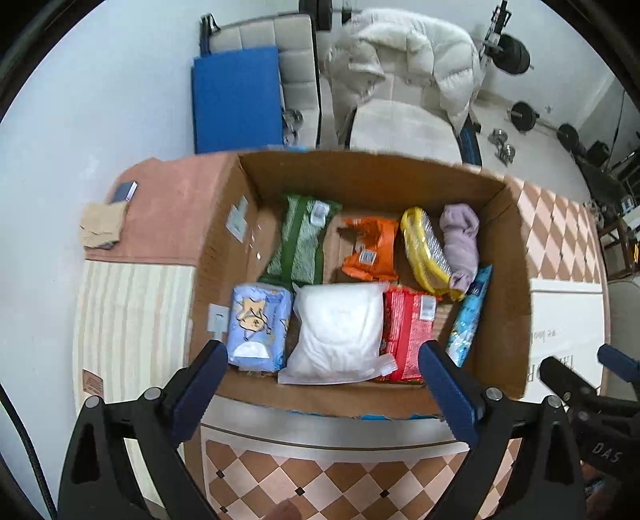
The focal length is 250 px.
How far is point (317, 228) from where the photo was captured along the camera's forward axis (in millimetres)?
286

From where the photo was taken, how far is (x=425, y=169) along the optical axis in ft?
0.791

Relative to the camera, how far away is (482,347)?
256 mm

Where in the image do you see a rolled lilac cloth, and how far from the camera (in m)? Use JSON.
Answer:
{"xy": [459, 239], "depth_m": 0.270}

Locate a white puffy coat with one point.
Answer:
(455,67)

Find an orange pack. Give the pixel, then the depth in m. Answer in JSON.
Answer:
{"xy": [369, 249], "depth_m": 0.271}

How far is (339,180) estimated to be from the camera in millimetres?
283

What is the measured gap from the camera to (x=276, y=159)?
0.837 ft

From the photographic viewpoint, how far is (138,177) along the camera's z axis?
39.6 cm

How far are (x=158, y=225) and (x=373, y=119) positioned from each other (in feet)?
2.615

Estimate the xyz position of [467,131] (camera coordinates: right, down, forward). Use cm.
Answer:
(88.8, -84.3, 110.9)

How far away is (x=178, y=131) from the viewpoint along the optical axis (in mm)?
583

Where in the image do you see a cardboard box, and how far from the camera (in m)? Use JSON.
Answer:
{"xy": [371, 176], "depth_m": 0.268}

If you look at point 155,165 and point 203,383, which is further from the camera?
point 155,165

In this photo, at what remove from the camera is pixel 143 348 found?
298 mm

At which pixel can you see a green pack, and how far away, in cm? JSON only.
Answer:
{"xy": [302, 239], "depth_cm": 27.8}

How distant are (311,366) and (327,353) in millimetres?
23

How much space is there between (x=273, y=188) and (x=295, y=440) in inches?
13.03

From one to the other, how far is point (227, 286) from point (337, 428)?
0.221 meters

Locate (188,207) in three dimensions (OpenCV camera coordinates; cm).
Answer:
(-22.2, -10.6, 35.9)

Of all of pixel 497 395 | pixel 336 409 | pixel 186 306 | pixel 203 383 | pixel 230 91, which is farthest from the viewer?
pixel 230 91

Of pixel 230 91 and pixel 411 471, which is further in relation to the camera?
pixel 230 91

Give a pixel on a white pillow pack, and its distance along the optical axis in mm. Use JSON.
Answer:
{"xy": [340, 332], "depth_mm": 235}
